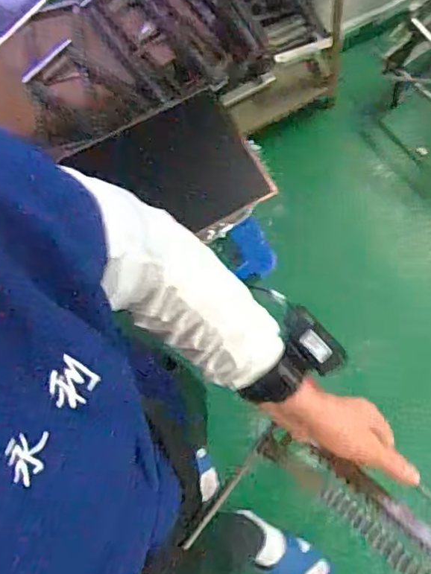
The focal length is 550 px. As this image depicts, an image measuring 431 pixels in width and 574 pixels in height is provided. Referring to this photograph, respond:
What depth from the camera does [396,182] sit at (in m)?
1.553

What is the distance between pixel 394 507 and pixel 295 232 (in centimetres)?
119.6

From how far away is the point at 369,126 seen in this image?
156.2cm

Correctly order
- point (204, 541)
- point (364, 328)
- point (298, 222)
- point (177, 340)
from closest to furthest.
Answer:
1. point (177, 340)
2. point (204, 541)
3. point (364, 328)
4. point (298, 222)

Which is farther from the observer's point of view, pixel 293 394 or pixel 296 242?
pixel 296 242

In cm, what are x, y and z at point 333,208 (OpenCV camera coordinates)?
(36.8, -24.8, 165.2)

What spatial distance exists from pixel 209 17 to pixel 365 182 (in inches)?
26.59

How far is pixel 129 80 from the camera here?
63.35 inches

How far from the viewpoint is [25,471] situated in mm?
285

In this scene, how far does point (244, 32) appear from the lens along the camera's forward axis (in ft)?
5.024

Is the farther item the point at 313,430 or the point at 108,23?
the point at 108,23

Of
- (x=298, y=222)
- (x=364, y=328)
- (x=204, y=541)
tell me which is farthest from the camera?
(x=298, y=222)

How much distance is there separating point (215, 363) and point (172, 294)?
90 millimetres

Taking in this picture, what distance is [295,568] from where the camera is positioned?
4.163 feet

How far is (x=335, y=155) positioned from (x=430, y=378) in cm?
71.7

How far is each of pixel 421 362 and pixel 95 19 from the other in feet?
4.482

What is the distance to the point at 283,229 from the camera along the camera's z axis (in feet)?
5.607

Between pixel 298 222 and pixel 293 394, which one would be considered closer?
pixel 293 394

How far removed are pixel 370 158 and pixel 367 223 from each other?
0.200m

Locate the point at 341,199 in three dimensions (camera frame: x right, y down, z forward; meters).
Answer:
(0.392, -0.272, 1.638)

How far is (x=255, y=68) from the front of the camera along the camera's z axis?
4.897ft

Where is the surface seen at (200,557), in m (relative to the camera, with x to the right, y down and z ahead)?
(-0.024, 0.604, 1.322)

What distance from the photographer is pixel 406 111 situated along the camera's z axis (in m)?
1.446
